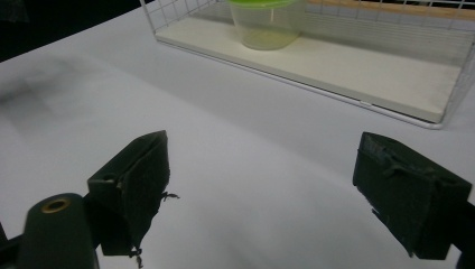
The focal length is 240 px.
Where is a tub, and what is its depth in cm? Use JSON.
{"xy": [267, 21], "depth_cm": 27.0}
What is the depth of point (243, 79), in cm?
29.1
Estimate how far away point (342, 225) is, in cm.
15.4
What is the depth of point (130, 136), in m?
0.24
